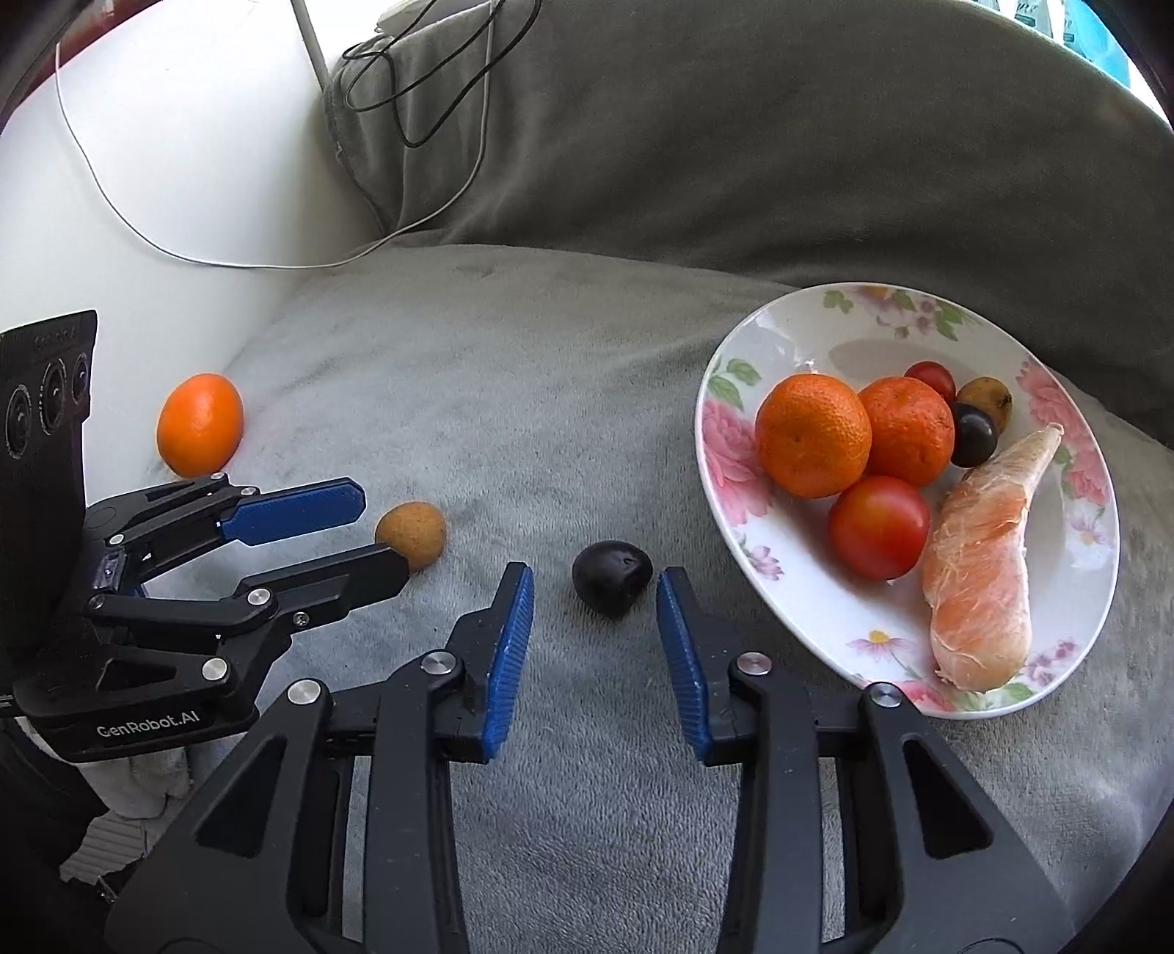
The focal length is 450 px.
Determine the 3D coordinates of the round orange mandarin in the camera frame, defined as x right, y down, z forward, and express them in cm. (6.1, -0.8, 11.4)
